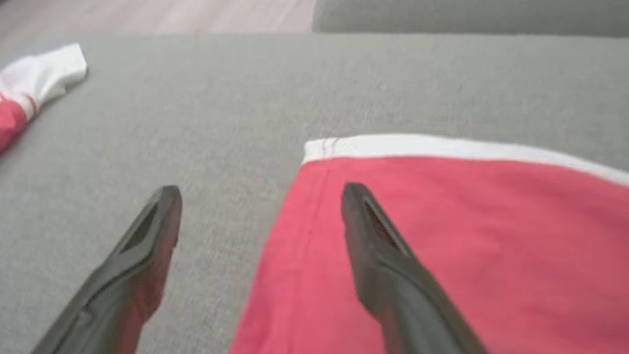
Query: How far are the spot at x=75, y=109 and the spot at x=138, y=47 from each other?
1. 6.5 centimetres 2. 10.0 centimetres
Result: 2.
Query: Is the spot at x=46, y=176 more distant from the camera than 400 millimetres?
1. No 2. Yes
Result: 1.
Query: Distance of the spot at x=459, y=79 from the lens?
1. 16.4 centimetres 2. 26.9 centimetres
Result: 2.
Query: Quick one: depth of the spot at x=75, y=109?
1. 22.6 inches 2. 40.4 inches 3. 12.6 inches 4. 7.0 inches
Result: 3.
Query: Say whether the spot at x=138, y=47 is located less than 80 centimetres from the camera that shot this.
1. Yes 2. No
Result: 1.
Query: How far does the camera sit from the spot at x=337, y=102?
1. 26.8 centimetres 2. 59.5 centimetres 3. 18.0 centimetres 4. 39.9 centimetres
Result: 1.
